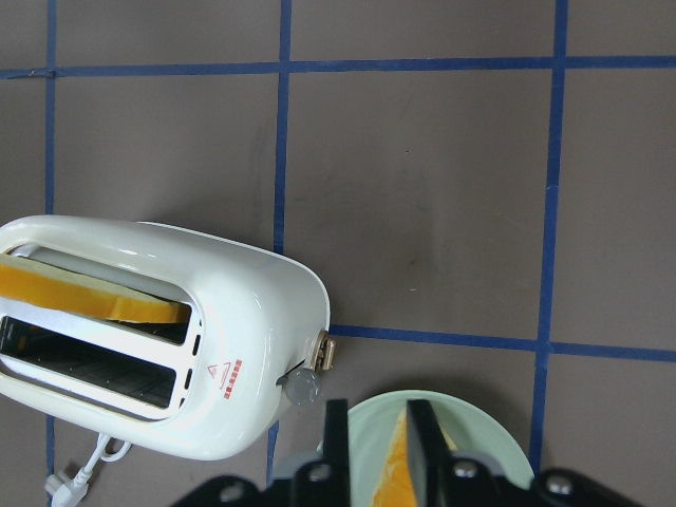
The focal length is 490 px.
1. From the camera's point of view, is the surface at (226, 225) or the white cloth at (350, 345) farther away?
Can't see any white cloth.
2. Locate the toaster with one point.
(242, 317)
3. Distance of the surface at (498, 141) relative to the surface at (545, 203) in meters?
0.067
